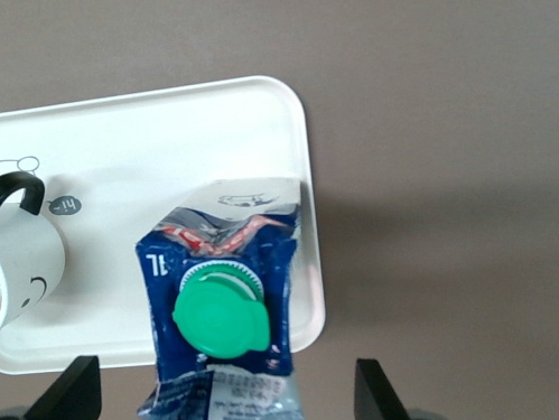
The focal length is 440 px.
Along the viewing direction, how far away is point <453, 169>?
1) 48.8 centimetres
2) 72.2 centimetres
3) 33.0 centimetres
3)
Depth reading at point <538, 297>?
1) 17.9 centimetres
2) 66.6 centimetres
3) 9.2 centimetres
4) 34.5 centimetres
4)
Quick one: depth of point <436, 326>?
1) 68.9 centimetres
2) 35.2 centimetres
2)
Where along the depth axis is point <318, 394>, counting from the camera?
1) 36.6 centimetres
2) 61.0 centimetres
1)
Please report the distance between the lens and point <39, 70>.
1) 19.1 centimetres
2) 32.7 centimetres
2)
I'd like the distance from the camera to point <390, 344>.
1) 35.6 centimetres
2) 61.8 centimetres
1)
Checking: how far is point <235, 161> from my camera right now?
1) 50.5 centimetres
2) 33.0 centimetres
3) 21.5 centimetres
2)
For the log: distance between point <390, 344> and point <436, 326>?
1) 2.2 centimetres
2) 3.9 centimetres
2)
